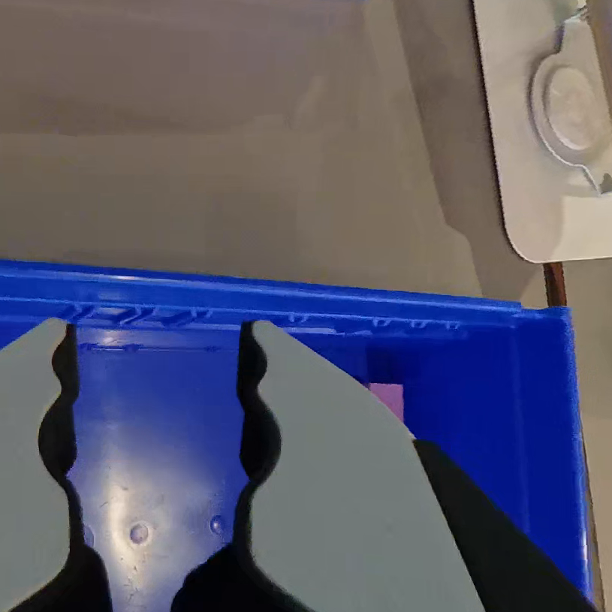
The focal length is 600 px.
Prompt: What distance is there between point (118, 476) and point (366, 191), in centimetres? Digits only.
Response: 23.7

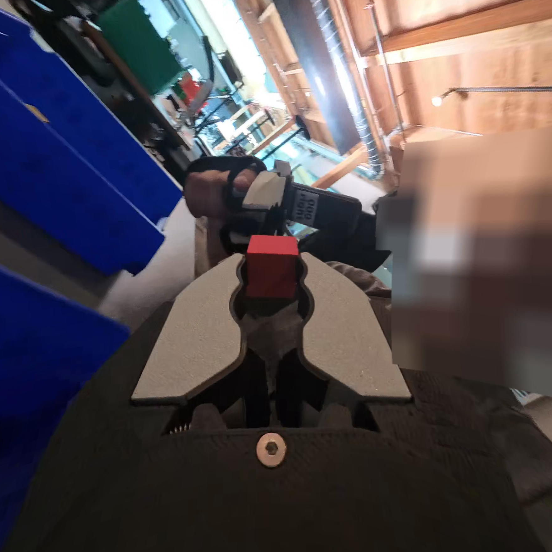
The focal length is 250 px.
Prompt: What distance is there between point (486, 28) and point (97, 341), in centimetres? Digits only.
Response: 340.7

